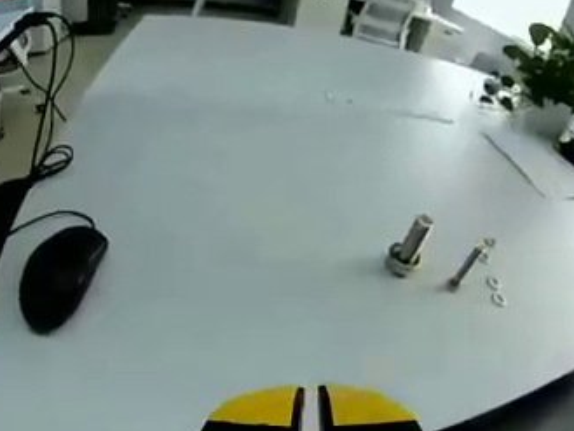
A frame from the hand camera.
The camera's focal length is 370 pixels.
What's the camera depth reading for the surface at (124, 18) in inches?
156.9 inches
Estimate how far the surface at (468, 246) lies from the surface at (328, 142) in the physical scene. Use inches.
10.2 inches
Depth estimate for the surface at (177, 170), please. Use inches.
17.3 inches
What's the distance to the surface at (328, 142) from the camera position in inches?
22.0 inches
